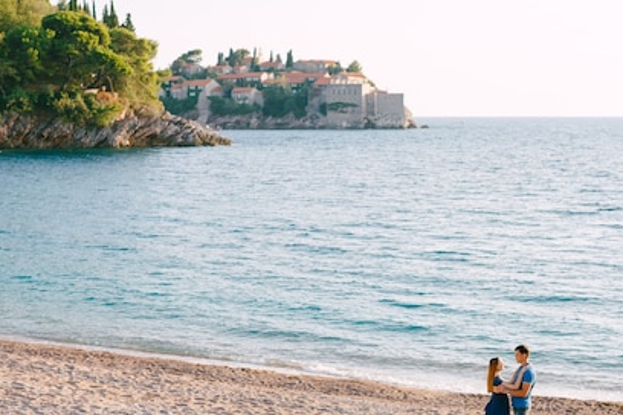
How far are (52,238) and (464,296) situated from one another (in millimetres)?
22018

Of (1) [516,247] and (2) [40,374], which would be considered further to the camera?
(1) [516,247]

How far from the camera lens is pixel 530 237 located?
4417 cm

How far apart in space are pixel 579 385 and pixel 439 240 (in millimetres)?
23479

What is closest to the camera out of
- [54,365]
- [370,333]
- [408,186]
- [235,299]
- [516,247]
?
[54,365]

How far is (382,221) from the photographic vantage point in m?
50.9

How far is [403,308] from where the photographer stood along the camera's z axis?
2755 cm

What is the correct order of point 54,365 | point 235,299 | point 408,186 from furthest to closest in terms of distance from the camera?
point 408,186 > point 235,299 > point 54,365

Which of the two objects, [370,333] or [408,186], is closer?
[370,333]

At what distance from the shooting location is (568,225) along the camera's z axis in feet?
162

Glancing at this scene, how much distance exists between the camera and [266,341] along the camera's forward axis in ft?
79.0

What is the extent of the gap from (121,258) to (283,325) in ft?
45.9

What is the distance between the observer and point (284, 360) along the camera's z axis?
2214 cm

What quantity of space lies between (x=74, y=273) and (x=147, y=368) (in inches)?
555

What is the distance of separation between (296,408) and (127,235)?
95.8 feet

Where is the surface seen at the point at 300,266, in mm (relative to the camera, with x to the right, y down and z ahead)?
(-450, 2323, 35686)

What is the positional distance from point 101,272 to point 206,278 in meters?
4.20

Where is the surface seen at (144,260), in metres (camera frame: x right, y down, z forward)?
(-6.85, 2.16, 37.22)

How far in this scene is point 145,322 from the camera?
26.1 metres

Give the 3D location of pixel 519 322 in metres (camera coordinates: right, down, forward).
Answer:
(6.01, 3.33, 25.90)

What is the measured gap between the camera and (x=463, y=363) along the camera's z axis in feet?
71.5

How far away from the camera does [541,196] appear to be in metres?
67.4

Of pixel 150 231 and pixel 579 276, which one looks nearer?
pixel 579 276
